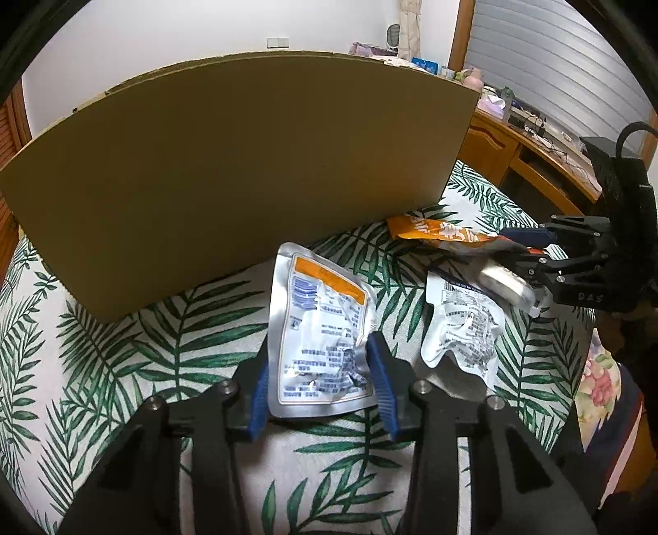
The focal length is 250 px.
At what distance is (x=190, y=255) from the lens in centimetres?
12.6

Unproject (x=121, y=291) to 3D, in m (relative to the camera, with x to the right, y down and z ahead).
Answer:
(-0.121, 0.011, 0.112)

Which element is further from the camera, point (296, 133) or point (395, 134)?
point (395, 134)

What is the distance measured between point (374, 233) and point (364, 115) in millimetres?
97

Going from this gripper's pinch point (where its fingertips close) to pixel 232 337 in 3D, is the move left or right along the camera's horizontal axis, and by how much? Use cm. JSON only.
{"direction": "left", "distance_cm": 5.2}

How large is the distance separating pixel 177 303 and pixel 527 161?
146.7 cm

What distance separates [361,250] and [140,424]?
0.547 feet

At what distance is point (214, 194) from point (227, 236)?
0.029m

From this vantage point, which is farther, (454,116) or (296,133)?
(454,116)

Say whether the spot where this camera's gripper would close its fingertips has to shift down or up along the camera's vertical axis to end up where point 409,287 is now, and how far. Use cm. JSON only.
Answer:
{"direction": "up", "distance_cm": 2.5}

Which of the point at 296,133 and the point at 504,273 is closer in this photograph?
the point at 296,133

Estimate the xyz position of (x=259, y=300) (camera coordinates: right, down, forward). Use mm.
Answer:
(-40, 16, 147)

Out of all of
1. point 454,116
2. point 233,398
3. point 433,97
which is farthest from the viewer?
point 454,116

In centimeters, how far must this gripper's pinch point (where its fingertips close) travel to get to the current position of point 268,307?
4.0

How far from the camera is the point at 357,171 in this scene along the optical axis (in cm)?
14.5

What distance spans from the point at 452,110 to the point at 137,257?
8.72 inches

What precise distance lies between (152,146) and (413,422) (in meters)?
0.135

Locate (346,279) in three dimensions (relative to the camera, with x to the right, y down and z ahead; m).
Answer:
(0.011, 0.003, 0.142)

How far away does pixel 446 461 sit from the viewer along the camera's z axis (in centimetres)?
4.5

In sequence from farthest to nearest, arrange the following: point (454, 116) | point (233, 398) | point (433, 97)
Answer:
point (454, 116) → point (433, 97) → point (233, 398)

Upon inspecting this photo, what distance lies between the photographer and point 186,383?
109mm

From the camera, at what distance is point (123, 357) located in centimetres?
10.9

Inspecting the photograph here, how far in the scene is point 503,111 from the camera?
0.940m

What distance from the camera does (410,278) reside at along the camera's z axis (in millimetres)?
170

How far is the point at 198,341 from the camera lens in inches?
4.93

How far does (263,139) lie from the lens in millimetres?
99

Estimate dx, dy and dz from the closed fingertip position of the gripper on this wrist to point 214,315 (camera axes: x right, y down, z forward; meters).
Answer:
(-0.066, -0.010, 0.006)
